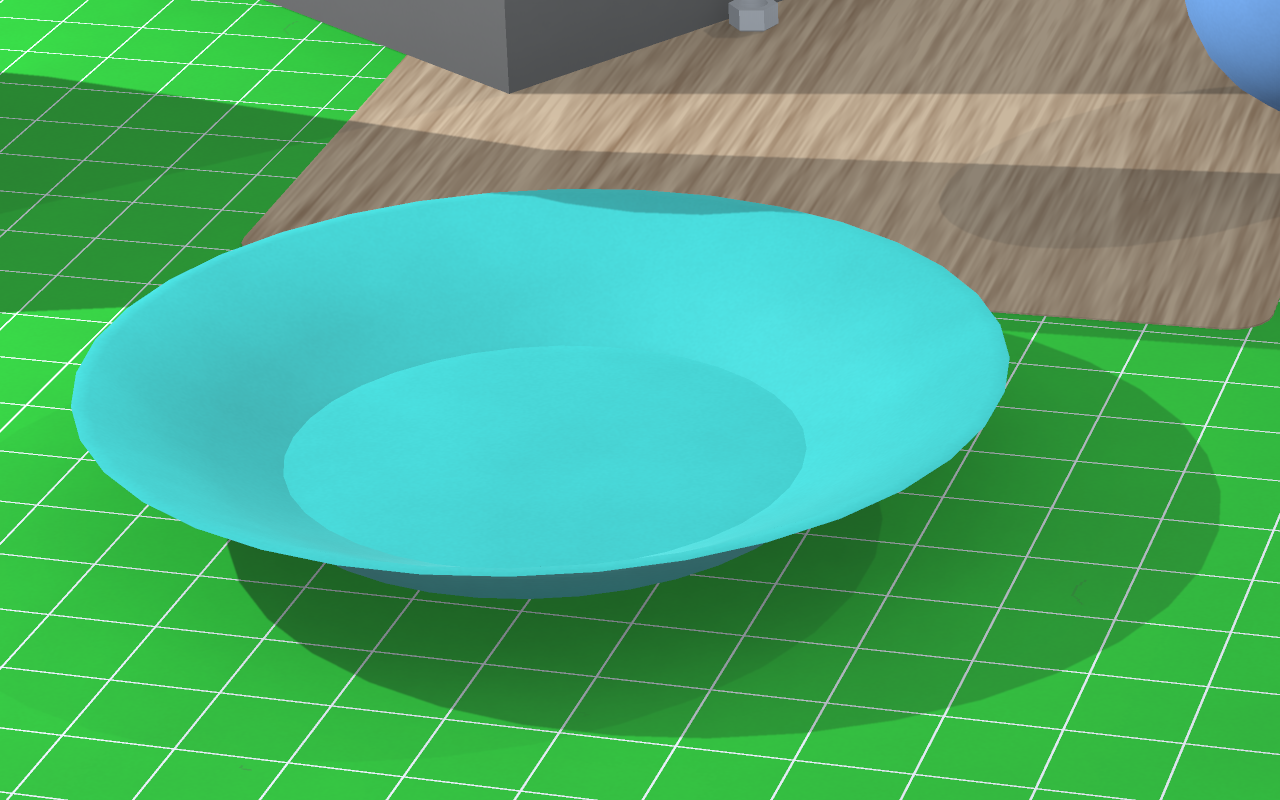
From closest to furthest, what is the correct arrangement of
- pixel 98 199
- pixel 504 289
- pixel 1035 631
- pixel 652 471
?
pixel 1035 631 → pixel 652 471 → pixel 504 289 → pixel 98 199

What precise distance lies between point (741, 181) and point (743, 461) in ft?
0.468

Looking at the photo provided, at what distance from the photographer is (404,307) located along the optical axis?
896mm

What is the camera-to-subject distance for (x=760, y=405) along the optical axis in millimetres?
865

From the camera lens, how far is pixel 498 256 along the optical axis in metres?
0.907

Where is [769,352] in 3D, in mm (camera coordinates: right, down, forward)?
(24, -9, 879)

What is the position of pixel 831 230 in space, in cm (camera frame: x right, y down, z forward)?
(3.6, -3.2, 89.5)

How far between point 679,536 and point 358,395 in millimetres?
87

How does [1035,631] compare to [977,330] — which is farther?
[977,330]

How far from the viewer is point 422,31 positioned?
3.421ft

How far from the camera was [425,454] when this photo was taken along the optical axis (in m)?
0.851

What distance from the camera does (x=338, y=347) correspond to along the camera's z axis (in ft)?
2.903

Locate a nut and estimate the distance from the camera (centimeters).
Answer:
(753,14), 105.3 centimeters

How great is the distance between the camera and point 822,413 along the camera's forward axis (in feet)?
2.808

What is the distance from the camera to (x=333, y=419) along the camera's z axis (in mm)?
866

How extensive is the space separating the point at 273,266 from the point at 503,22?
0.466 ft

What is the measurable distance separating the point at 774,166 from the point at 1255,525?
0.192m

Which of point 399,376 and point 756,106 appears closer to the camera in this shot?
point 399,376
